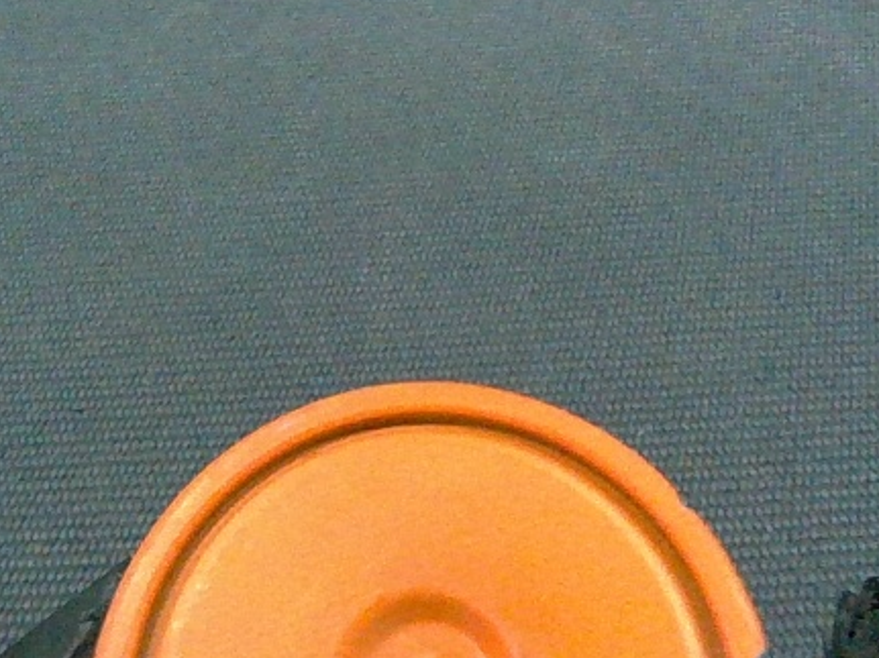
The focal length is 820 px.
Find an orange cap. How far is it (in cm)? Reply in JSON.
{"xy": [431, 630], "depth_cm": 7.1}
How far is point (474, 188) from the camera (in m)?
0.192
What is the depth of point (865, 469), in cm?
14.9
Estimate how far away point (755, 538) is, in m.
0.142
